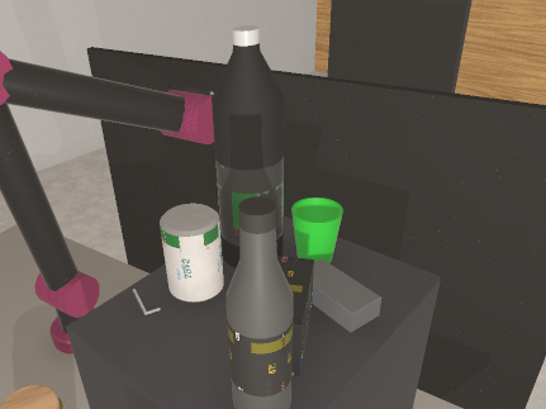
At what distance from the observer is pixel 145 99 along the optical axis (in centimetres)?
80.4

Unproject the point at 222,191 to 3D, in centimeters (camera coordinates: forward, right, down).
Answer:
(68.0, -6.7, -1.7)

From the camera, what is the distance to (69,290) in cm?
86.8

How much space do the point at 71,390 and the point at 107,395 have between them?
288mm

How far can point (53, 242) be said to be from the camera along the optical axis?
82.8 centimetres

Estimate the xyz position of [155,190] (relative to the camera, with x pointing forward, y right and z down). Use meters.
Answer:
(1.544, -0.356, -0.043)

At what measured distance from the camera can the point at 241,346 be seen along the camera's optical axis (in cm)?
46.0

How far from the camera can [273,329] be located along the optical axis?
44.7 cm

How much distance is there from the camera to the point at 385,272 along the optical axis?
0.72 m

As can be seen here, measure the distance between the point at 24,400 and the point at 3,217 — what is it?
2.22 metres

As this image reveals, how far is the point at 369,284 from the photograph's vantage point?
69.9 centimetres

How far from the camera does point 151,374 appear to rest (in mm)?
558

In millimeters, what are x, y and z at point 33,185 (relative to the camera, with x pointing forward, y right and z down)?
(767, -368, -30)

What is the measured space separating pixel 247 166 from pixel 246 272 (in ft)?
0.76

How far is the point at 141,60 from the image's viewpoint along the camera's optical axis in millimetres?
1343
